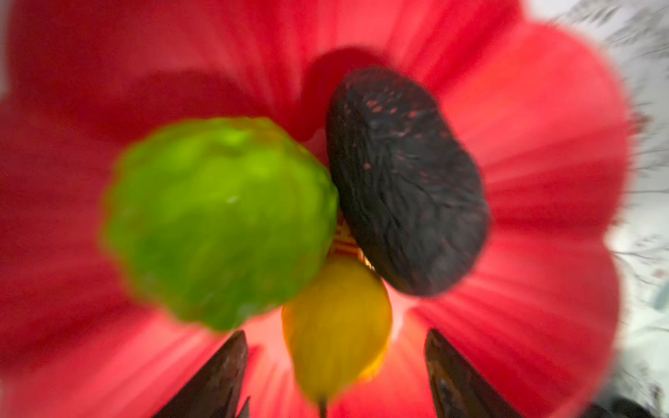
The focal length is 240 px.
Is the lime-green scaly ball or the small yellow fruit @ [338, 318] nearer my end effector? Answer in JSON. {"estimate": "small yellow fruit"}
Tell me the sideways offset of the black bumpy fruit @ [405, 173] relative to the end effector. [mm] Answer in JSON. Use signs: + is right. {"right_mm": 24}
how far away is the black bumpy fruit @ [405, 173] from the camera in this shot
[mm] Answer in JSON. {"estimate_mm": 77}
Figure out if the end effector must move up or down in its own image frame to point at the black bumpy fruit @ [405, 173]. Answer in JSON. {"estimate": "up"}
